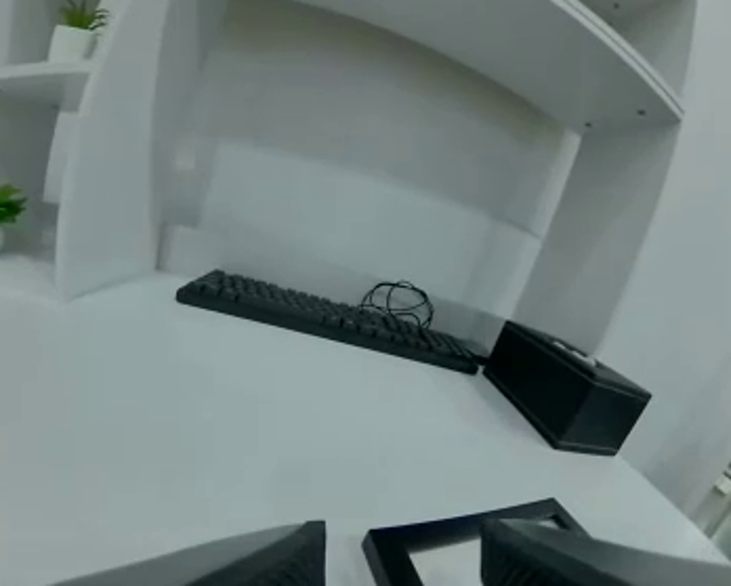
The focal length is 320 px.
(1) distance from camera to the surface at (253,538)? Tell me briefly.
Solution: Looking through the camera, the surface at (253,538) is about 0.067 meters away.
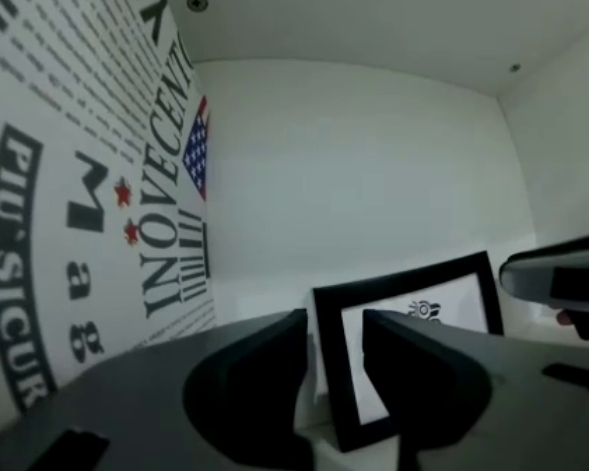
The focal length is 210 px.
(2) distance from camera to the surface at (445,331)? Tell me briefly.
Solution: Looking through the camera, the surface at (445,331) is about 0.061 meters away.
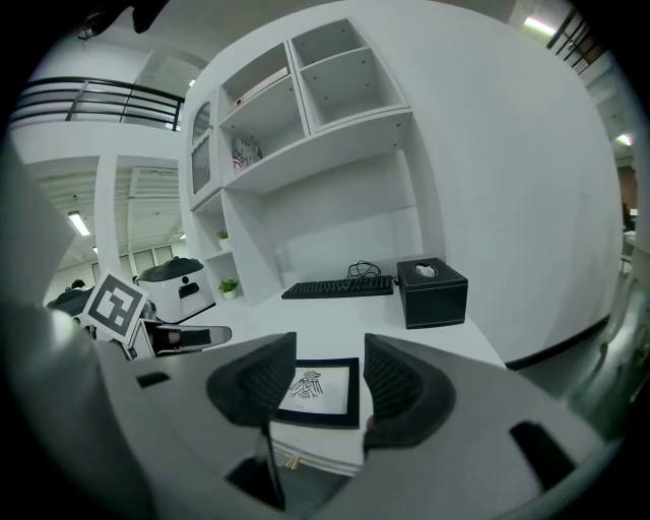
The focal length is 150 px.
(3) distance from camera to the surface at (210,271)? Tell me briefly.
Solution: Looking through the camera, the surface at (210,271) is about 0.675 meters away.
